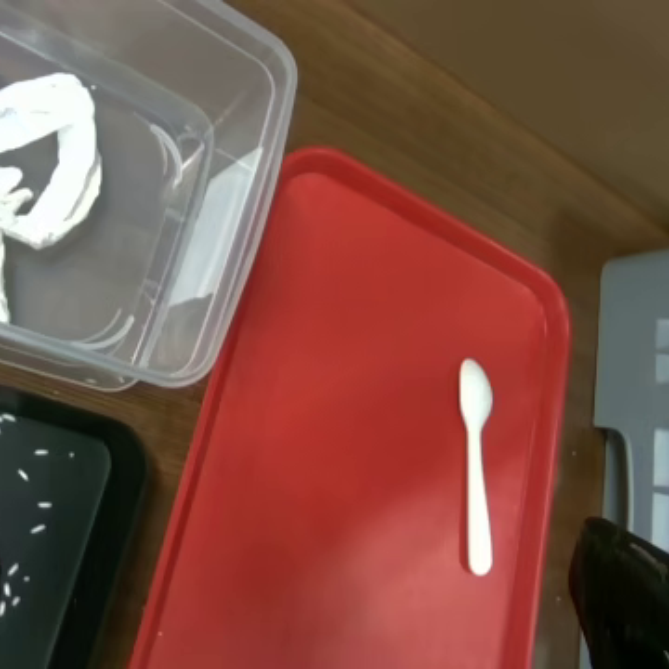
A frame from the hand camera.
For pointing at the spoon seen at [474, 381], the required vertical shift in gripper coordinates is down.
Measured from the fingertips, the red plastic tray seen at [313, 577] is 31.0 cm away.
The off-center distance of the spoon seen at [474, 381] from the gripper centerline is 14.6 cm right.
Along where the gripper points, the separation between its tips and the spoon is 32.8 cm.
